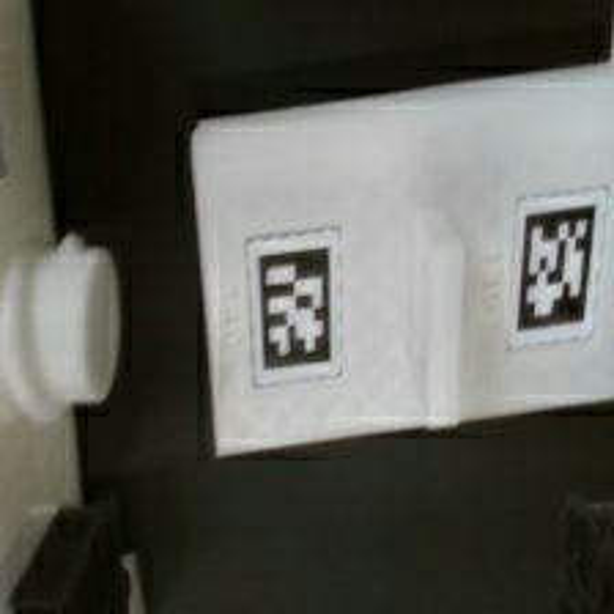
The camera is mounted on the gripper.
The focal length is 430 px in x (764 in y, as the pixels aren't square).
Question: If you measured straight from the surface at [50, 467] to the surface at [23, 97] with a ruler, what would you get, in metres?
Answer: 0.059

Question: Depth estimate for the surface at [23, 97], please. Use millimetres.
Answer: 114

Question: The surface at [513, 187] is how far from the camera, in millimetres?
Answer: 117

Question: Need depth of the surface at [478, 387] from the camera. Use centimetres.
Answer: 12.8

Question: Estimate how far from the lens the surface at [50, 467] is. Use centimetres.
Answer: 12.8

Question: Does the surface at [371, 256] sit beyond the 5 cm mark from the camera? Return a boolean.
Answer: true

